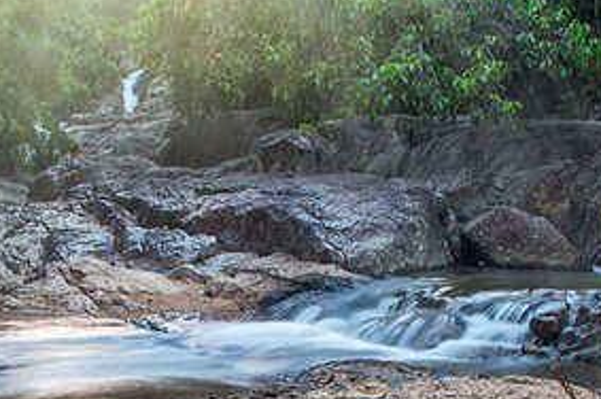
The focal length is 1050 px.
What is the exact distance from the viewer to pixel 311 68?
18.0 meters

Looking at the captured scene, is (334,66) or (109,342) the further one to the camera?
(334,66)

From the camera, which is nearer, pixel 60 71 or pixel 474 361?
pixel 474 361

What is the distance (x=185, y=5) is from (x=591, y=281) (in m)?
10.0

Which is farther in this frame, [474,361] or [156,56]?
[156,56]

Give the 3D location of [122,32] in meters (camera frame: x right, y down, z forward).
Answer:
(-3.89, -3.64, 22.60)

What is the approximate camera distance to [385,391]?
6.97 metres

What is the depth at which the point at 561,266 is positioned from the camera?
13295 millimetres

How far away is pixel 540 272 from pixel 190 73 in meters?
10.4

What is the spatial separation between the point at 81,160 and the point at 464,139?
7187mm

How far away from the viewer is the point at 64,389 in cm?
767

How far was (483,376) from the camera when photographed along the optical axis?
783cm

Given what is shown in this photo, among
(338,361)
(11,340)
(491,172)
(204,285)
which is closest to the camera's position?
(338,361)

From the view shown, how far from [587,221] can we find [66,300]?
22.4 ft

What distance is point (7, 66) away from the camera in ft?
77.7

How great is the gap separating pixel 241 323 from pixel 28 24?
1578 cm

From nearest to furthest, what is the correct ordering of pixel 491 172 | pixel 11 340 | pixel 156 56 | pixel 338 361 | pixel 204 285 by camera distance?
pixel 338 361 → pixel 11 340 → pixel 204 285 → pixel 491 172 → pixel 156 56

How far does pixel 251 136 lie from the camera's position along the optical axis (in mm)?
20822

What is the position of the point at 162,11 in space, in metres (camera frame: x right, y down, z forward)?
(-2.64, -3.60, 19.89)

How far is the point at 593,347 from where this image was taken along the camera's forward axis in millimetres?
8645

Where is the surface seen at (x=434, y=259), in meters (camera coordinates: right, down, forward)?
(1.66, 0.75, 13.42)

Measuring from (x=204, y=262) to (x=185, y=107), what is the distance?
1077 cm

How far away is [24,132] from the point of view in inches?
931
